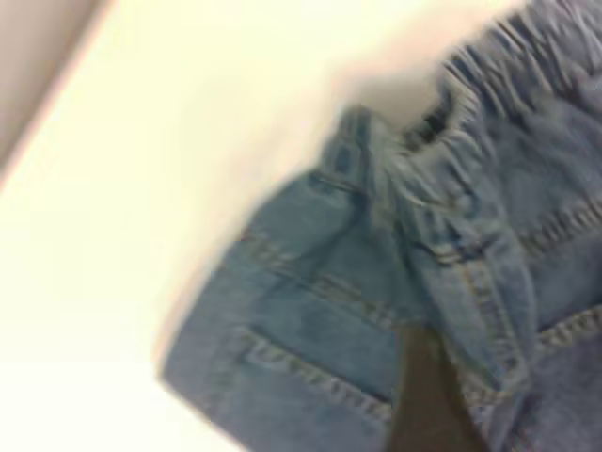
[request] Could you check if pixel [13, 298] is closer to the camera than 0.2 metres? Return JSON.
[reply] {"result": false}
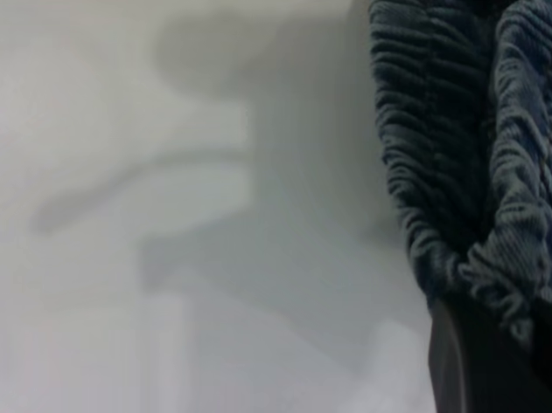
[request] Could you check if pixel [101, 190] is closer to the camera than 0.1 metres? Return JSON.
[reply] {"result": false}
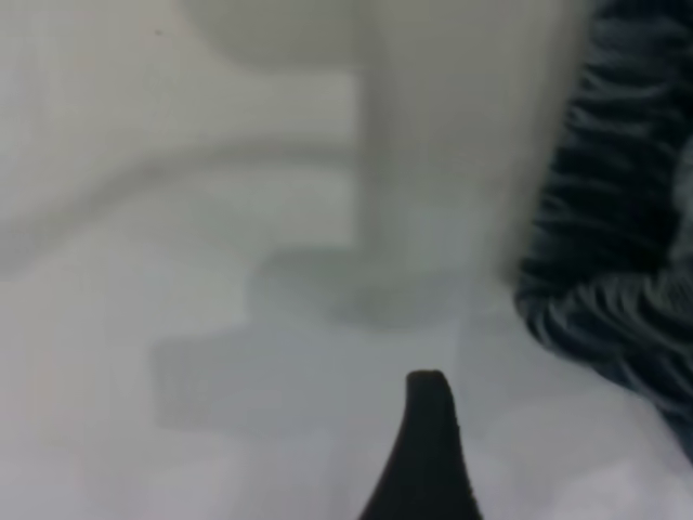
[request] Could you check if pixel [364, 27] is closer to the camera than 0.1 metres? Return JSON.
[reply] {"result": false}
